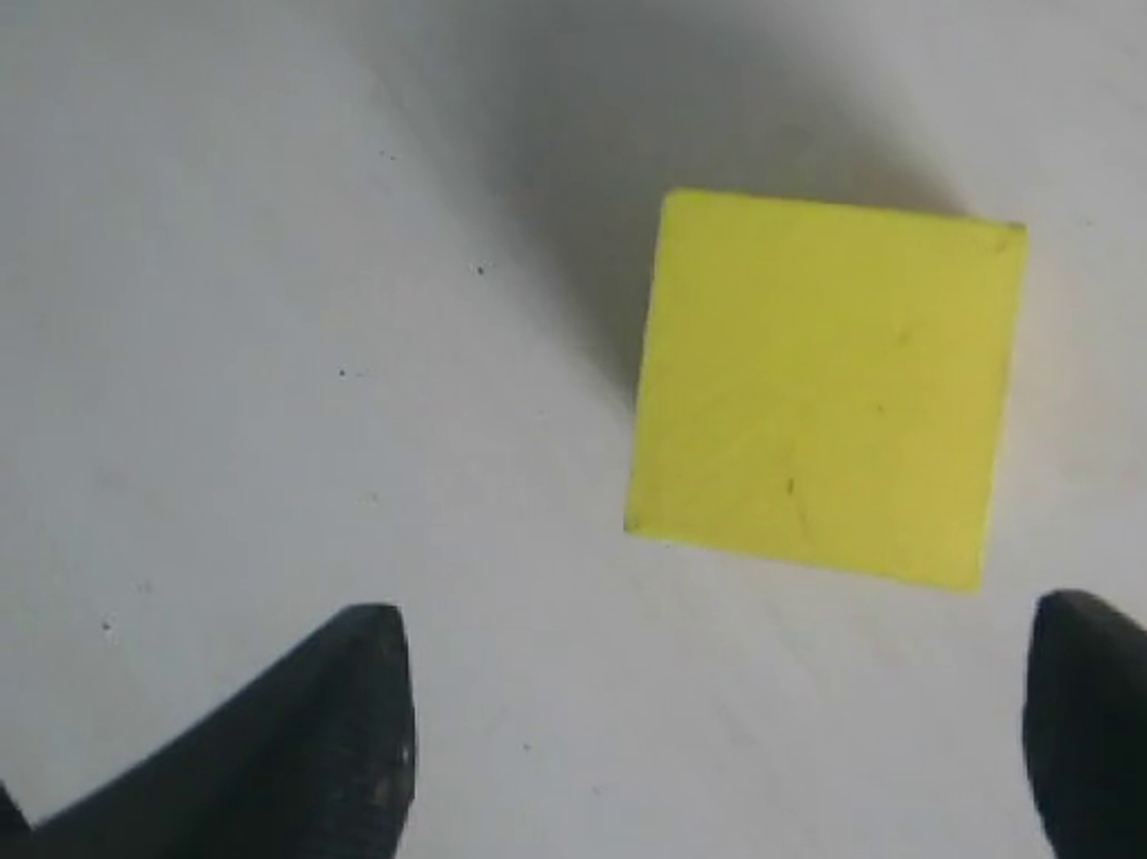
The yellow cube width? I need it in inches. Around 2.3 in
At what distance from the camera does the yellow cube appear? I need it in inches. Around 6.9 in
